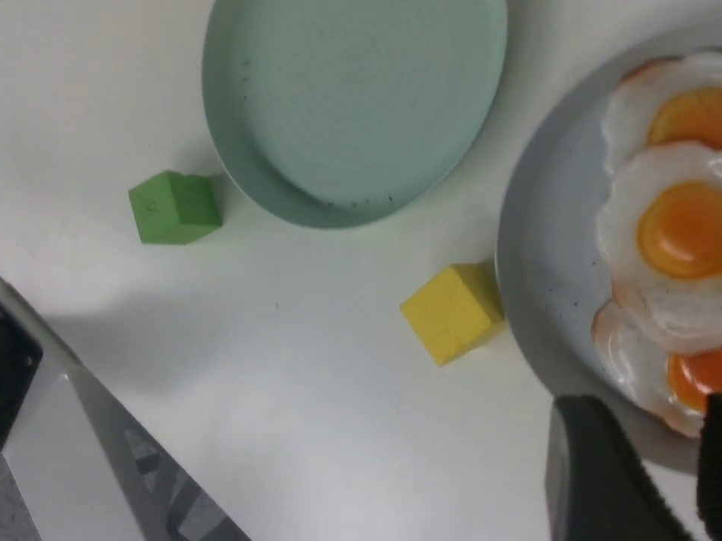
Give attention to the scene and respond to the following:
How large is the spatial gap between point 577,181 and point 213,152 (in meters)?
0.226

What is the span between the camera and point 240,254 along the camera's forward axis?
41.7cm

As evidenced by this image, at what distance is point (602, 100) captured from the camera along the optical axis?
302mm

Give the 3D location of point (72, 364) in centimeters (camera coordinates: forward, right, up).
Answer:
(49.3, -20.5, -6.7)

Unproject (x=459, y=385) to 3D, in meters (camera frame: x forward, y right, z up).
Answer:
(0.345, 0.050, -0.059)

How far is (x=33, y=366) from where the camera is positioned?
49.7cm

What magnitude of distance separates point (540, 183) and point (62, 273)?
1.160ft

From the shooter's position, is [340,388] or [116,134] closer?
[340,388]

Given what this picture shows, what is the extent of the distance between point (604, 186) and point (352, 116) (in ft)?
0.462

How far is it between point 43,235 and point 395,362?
0.989ft

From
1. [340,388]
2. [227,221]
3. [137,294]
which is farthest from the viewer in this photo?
[137,294]

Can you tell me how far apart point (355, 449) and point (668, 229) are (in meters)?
0.201

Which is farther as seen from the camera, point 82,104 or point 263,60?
point 82,104

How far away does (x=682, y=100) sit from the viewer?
0.923ft

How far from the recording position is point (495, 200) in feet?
1.100

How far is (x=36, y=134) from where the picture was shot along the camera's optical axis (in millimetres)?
514

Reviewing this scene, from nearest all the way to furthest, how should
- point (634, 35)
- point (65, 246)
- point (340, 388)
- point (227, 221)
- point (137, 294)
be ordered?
point (634, 35) < point (340, 388) < point (227, 221) < point (137, 294) < point (65, 246)

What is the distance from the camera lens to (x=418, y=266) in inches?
14.01

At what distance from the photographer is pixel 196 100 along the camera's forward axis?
434mm

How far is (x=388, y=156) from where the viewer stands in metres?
0.362

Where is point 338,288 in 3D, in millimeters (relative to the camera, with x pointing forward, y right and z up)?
(381, -13, -10)

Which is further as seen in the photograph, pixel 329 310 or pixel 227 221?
pixel 227 221

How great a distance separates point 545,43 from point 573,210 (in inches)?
3.20
